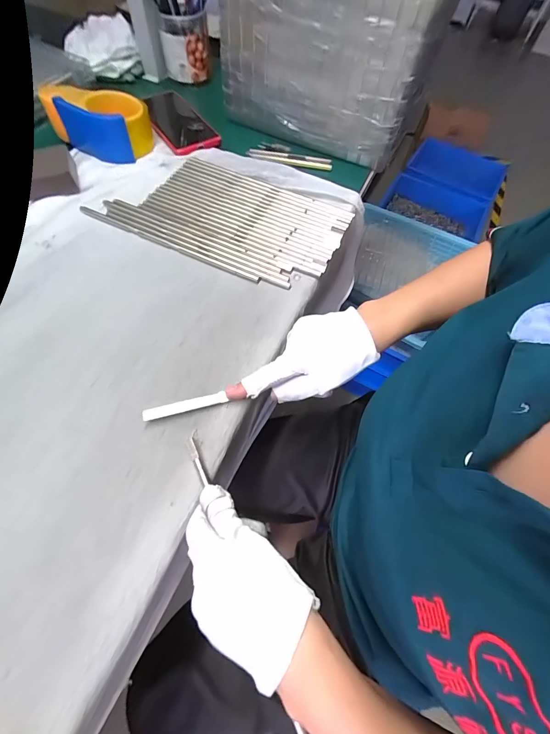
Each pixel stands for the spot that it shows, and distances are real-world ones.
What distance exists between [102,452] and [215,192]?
13.85 inches

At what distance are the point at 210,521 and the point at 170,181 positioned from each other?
43.2 centimetres

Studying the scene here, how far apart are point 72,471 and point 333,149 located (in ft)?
1.76

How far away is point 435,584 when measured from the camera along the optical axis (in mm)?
177

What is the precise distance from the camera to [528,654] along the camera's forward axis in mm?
138

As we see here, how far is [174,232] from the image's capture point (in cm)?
39.8

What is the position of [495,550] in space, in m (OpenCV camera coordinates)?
(0.112, 0.093, 0.164)

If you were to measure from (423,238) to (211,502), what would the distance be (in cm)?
85.4

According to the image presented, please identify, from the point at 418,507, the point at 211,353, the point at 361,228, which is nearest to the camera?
the point at 418,507

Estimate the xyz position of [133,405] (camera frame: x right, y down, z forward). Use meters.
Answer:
(-0.130, 0.035, 0.296)

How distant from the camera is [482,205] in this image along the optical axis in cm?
133.9

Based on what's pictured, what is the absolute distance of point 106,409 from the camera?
11.49 inches

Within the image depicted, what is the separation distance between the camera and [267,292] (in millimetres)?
368

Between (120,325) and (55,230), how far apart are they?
169 millimetres

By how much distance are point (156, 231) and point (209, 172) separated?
13.0 cm

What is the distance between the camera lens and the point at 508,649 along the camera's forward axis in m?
0.14

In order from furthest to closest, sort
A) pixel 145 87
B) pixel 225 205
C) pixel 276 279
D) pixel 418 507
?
pixel 145 87
pixel 225 205
pixel 276 279
pixel 418 507

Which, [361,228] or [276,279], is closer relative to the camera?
[276,279]

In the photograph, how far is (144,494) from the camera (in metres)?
0.27

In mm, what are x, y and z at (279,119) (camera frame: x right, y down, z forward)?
(7, -371, 480)

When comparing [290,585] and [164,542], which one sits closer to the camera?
[290,585]

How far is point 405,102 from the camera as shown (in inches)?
16.30

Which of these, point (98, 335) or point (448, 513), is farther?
point (98, 335)
